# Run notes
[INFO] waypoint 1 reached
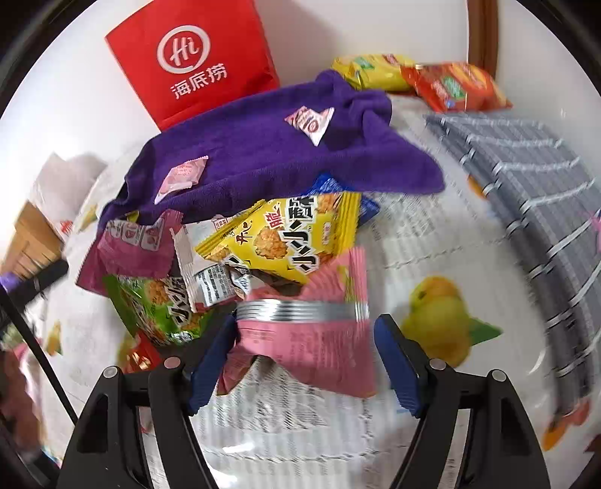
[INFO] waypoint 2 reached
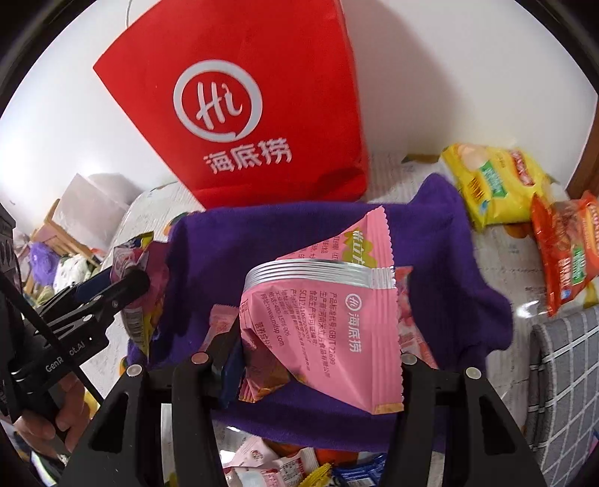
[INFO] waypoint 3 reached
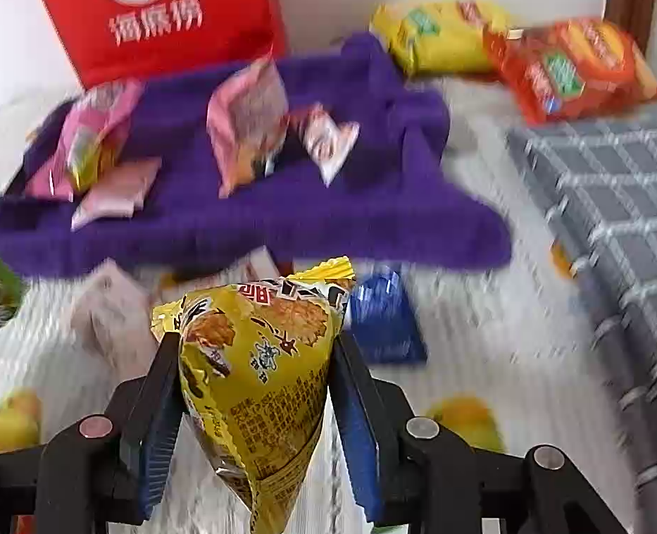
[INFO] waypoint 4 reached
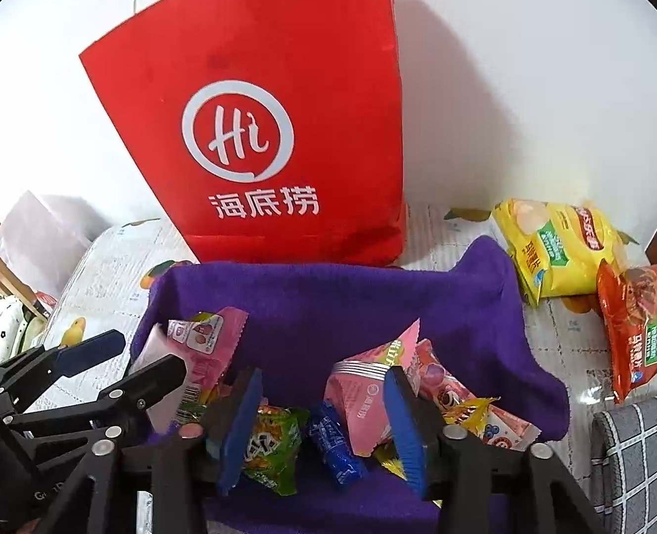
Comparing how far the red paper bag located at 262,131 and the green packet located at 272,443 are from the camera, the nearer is the green packet.
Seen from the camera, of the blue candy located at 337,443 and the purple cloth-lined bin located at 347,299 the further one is the purple cloth-lined bin.
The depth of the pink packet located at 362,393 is 15.0 centimeters.
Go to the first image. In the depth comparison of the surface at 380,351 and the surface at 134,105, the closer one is the surface at 380,351.
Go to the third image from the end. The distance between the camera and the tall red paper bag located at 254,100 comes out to 15.0 centimeters.
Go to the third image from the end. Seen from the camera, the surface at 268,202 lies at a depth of 26.4 centimeters.
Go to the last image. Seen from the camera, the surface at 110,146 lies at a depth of 33.1 centimeters.
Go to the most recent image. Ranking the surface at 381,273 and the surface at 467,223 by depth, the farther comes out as the surface at 467,223.
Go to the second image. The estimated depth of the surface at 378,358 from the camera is 6.7 centimeters.
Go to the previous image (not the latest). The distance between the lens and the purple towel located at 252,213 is 24.3 centimeters.
